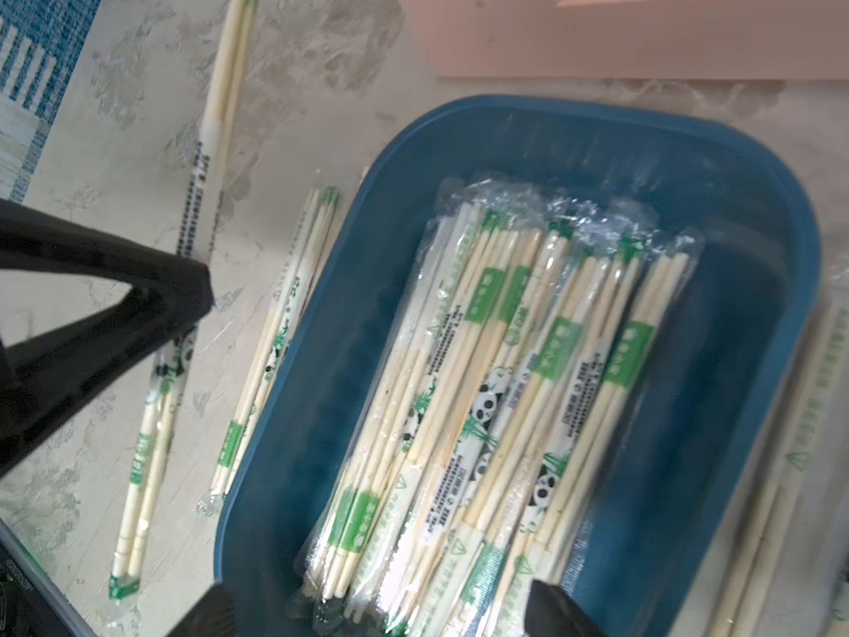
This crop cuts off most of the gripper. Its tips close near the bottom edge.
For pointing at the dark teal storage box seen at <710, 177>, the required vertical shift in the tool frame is up.
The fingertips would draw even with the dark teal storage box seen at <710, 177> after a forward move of 10.5 cm.
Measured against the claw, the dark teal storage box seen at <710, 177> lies right.
